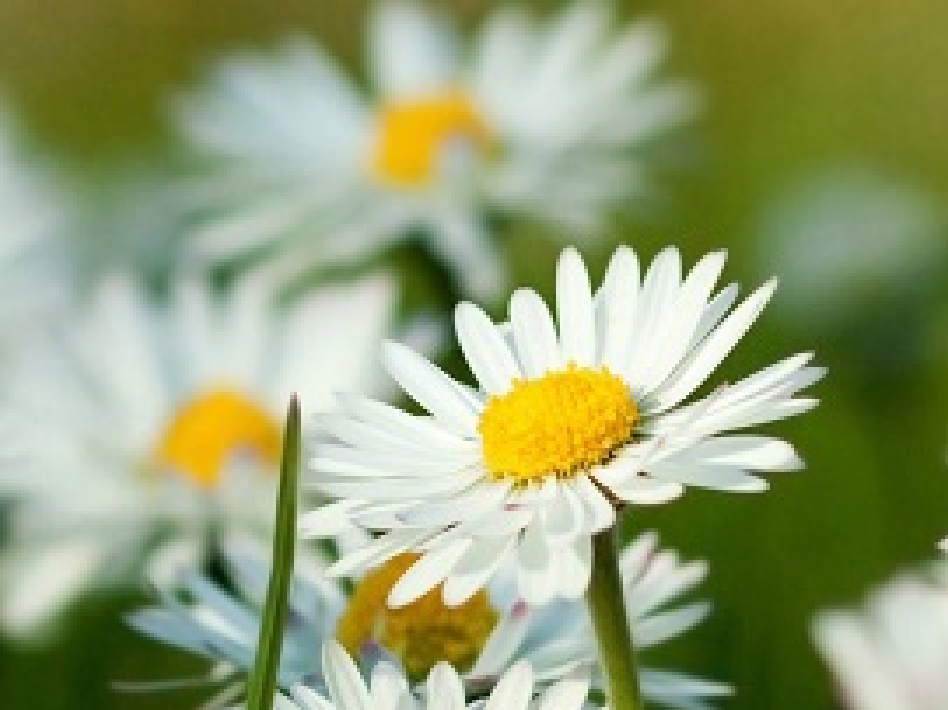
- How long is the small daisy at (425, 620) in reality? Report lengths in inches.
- Somewhere around 1 inch.
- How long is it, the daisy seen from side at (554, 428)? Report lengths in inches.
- It's 1 inch long.
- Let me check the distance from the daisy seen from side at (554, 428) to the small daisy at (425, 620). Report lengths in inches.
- It comes to 1 inch.
